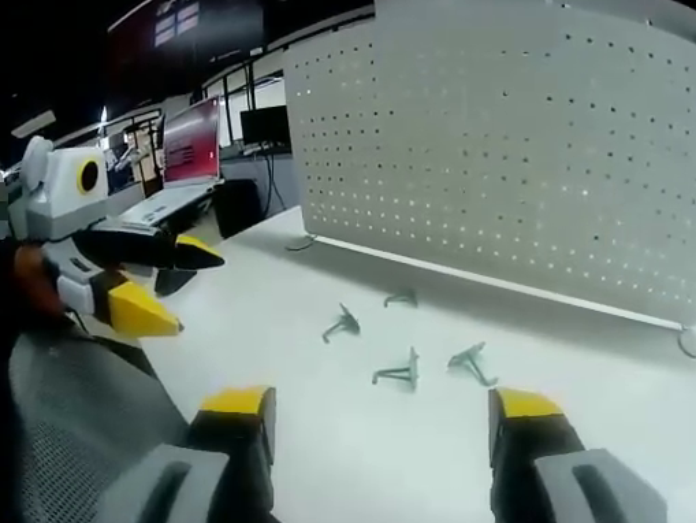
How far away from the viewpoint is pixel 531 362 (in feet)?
0.796

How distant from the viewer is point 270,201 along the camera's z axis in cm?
248.3

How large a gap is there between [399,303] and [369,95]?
0.290m

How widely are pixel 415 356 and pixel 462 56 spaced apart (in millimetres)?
339

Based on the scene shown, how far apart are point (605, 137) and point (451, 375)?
30.5 cm

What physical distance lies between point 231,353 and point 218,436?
272 mm

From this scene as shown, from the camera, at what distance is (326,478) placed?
7.10 inches

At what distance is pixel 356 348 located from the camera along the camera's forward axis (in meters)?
0.309

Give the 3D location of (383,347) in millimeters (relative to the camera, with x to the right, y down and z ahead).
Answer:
(38, 94, 304)

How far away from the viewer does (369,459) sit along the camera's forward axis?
19.2 cm

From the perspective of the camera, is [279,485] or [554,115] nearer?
[279,485]

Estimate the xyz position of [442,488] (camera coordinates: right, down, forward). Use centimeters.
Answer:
(6.5, 17.0, 15.8)

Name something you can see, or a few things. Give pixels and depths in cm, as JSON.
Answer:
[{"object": "white perforated mounting plate", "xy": [538, 125], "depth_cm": 24.2}, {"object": "red-lit screen", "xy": [190, 140], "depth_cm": 71.0}]

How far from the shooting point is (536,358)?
0.246 metres

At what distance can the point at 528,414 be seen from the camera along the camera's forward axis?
7.5cm

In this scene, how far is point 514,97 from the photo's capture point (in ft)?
0.799

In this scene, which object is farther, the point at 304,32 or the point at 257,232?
the point at 304,32
